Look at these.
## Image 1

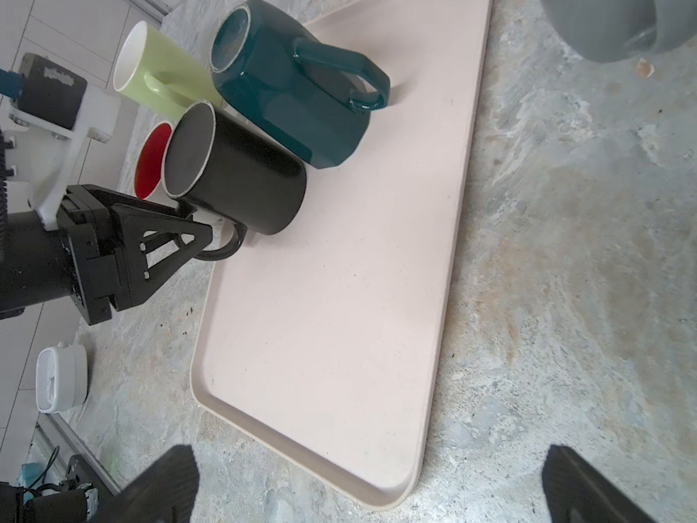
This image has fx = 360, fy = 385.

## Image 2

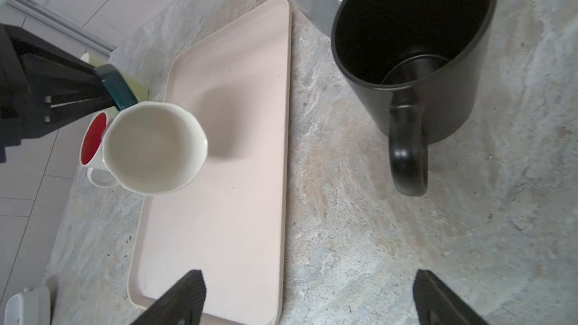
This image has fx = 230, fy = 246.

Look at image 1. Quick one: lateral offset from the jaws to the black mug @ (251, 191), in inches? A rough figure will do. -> left: 4
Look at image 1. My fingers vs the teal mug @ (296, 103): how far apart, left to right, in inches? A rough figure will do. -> left: 2
